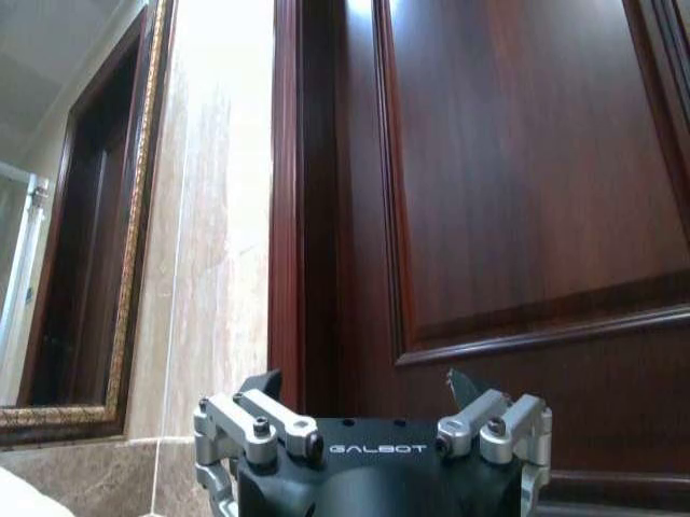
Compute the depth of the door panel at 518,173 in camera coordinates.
around 0.530 m
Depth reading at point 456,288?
around 0.554 m
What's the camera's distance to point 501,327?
around 0.503 m
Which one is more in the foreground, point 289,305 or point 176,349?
point 289,305
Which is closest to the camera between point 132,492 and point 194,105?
point 132,492
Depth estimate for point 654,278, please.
around 0.413 m
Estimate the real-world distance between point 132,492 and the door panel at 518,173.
around 0.857 m
